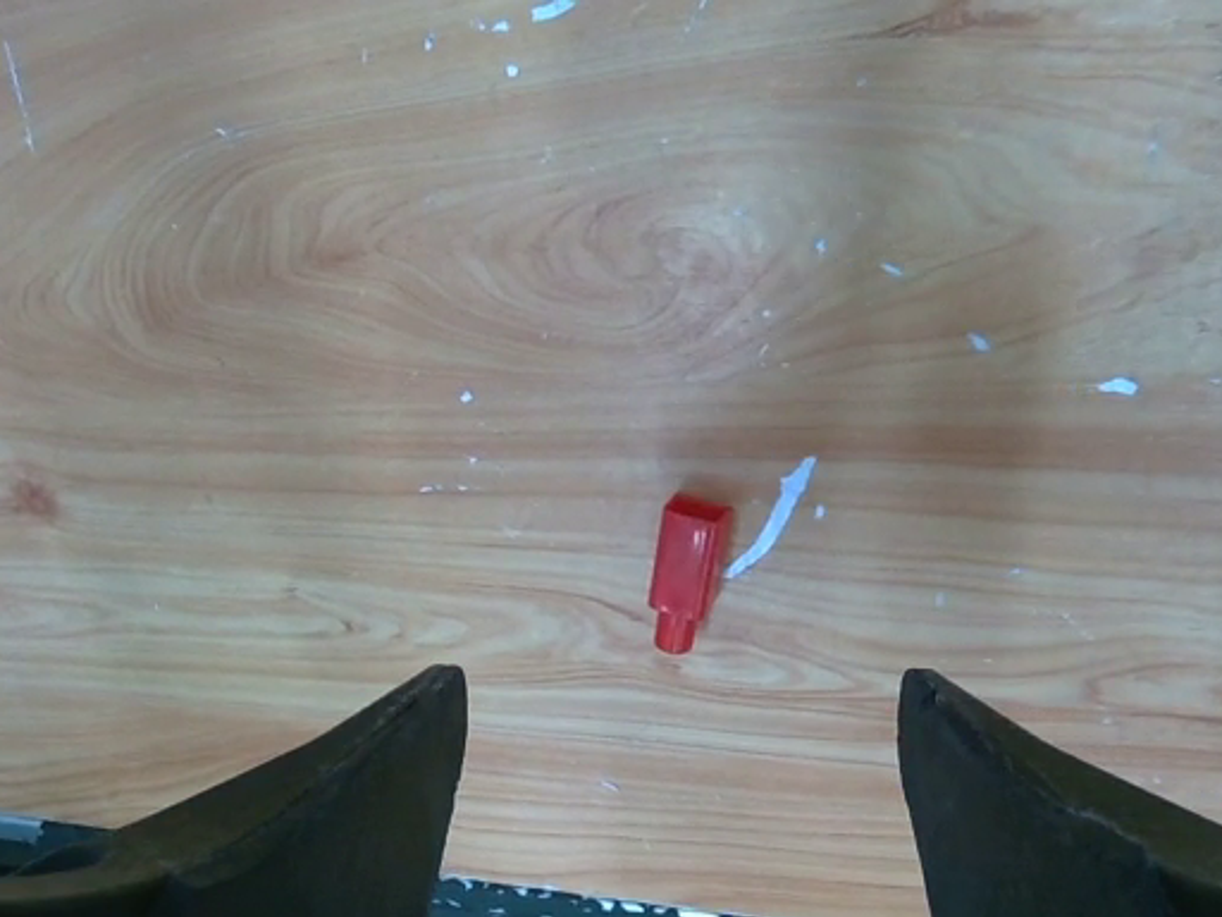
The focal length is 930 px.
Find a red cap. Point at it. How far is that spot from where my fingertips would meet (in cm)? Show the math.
Where the fingertips would meet: pixel (647, 689), depth ≈ 14.9 cm
Red cap: pixel (698, 526), depth ≈ 19.1 cm
Ahead = object depth - fingertip depth = 19.1 - 14.9 = 4.2 cm
Right of the fingertips ≈ 0.9 cm
Down from the fingertips ≈ -2.8 cm
Distance = √(ahead² + right² + down²) = √(4.2² + 0.9² + (-2.8)²) = 5.1 cm
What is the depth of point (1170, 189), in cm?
15.5
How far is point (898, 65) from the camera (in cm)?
15.9
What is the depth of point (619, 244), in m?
0.18
